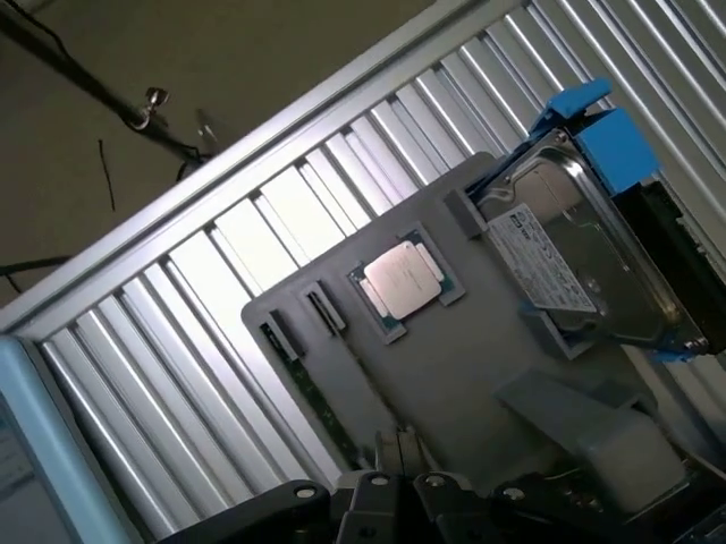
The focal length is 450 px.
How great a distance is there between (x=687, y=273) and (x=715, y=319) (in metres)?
0.02

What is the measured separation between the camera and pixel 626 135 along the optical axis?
15.4 cm

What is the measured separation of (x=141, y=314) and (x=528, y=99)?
1.044ft

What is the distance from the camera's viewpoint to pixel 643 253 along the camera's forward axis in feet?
0.52

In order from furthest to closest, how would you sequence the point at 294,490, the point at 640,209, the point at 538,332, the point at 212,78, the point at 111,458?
the point at 212,78
the point at 111,458
the point at 538,332
the point at 640,209
the point at 294,490

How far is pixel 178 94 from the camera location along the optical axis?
1203 millimetres

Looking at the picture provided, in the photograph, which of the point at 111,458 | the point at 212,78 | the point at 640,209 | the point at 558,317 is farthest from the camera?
the point at 212,78

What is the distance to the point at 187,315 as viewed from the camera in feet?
1.04

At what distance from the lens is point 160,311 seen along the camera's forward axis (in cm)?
31.6

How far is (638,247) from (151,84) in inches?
53.27

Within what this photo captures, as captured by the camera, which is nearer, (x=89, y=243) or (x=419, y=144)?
(x=419, y=144)

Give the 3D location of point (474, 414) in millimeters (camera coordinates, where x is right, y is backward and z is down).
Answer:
(77, -302, 93)

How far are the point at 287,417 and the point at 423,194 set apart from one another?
18.2 cm

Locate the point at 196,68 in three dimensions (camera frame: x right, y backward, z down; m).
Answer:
(-0.450, -1.206, -0.570)

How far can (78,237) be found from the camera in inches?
47.56

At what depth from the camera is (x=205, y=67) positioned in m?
1.21

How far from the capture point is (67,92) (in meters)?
1.23

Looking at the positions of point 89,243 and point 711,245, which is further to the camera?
point 89,243

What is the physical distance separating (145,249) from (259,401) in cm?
13.5

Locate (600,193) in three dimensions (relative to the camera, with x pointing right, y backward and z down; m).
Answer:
(0.086, -0.159, -0.030)

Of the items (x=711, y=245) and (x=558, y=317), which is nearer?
(x=558, y=317)

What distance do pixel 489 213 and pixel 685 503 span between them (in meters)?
0.23

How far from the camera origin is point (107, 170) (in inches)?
47.77
